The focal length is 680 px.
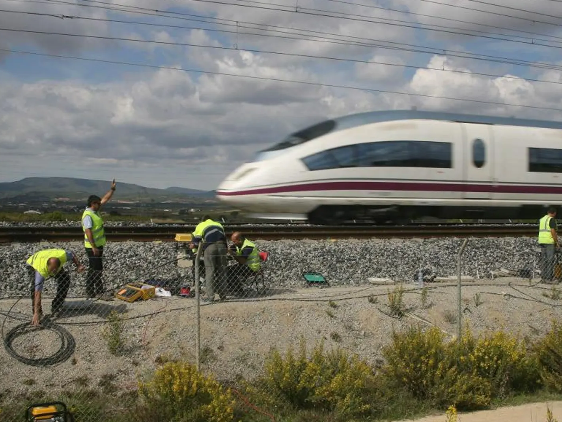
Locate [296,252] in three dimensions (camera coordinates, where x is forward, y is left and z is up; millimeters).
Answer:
(12802, -298, -770)

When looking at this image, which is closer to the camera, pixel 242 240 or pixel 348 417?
pixel 348 417

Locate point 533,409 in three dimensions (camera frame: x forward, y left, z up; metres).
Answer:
(8.03, -3.01, -2.37)

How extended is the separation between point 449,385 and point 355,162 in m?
7.44

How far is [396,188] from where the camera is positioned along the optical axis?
1535cm

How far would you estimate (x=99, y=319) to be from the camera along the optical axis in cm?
904

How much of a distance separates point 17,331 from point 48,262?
91cm

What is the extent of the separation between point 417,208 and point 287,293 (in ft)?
20.8

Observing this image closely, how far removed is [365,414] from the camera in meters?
7.86

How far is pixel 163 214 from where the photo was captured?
2025 centimetres

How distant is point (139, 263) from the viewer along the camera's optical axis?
1189 centimetres

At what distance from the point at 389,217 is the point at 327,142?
2.51 metres

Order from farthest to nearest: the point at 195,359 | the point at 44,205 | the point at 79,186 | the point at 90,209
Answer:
1. the point at 79,186
2. the point at 44,205
3. the point at 90,209
4. the point at 195,359

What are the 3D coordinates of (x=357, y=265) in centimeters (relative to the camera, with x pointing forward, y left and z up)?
(1245, -139, -100)

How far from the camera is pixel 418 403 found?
322 inches

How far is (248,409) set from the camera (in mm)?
7777

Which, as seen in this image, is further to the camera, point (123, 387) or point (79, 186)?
point (79, 186)

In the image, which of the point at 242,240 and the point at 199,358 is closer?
the point at 199,358

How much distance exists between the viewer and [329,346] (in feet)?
30.5

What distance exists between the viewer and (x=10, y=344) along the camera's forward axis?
325 inches

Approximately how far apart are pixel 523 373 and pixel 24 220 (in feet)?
56.1

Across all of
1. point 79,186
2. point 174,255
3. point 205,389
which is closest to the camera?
point 205,389

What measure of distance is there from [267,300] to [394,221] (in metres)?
6.85
